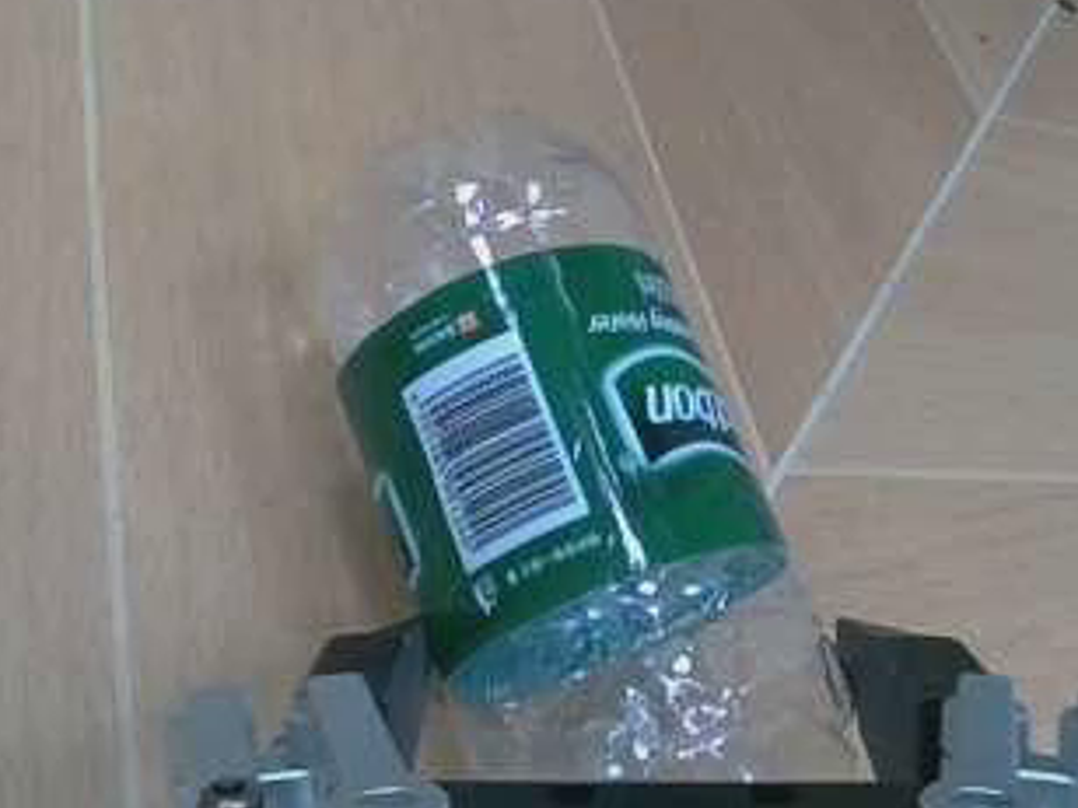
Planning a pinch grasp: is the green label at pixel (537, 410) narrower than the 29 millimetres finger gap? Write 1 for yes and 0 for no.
0

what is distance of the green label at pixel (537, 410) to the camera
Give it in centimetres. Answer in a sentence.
The distance between the lens and the green label at pixel (537, 410) is 19.8 centimetres.

